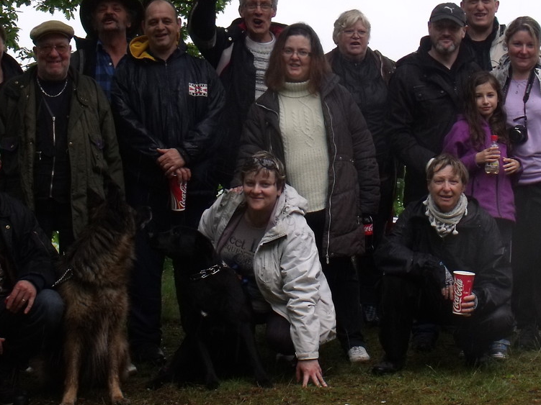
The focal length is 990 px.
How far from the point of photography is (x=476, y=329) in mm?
6092

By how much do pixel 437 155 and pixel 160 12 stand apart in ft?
6.76

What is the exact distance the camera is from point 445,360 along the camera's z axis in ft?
21.4

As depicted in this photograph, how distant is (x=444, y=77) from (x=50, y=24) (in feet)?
8.64

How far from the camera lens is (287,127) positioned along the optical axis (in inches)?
249

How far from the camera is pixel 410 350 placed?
6.79 meters

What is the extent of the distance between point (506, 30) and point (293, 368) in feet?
8.76

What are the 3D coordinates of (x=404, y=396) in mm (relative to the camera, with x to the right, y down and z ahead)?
(749, 1078, 5592)

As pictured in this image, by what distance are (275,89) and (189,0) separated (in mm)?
8173

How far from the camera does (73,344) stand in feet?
18.7

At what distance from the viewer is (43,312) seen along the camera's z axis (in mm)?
5768

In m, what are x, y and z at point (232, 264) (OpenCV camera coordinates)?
(-0.23, 0.38, 6.12)

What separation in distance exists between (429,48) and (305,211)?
4.91ft

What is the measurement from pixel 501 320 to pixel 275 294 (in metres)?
1.39

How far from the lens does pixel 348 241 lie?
629 centimetres

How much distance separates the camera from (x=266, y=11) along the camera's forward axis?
6.77 m

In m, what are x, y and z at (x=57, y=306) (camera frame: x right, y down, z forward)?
(-1.23, 0.60, 5.80)

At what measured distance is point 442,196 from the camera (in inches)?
239
